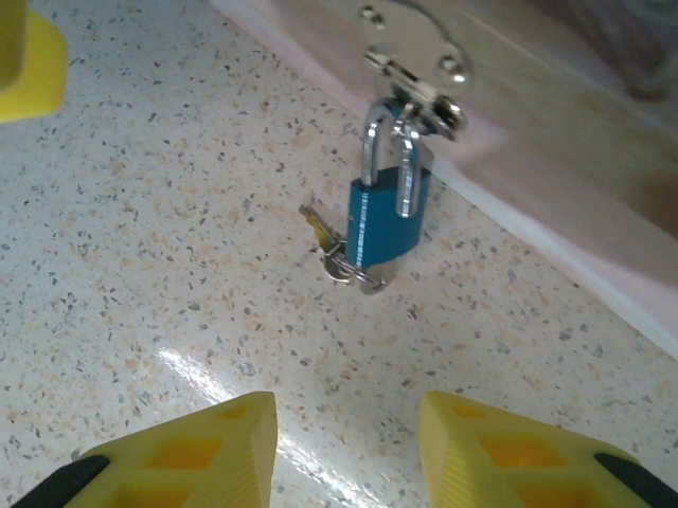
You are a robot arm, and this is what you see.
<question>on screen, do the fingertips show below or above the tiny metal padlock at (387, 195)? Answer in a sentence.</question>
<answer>In the shot, the fingertips are below the tiny metal padlock at (387, 195).</answer>
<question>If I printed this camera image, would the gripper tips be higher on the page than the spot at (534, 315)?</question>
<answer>No.</answer>
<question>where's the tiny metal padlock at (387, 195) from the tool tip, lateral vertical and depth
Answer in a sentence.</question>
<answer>The move is 11 millimeters to the right, 38 millimeters up and 39 millimeters forward.</answer>
